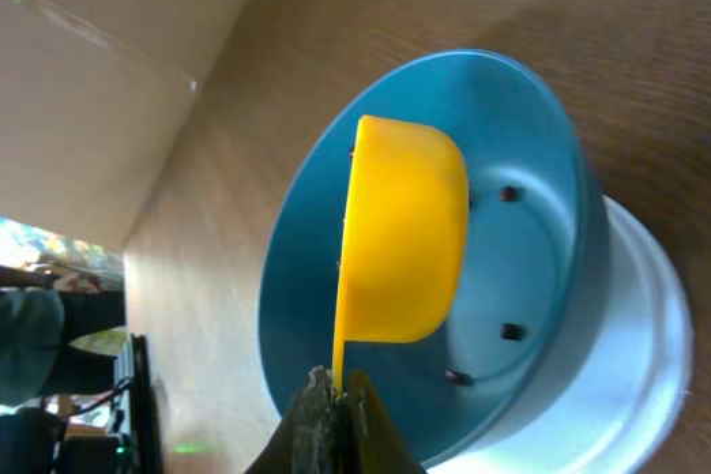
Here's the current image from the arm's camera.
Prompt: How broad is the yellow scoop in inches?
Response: Approximately 1.1 in

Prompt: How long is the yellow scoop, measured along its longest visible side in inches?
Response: Approximately 2.2 in

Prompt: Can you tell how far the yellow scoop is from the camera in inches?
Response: Approximately 4.1 in

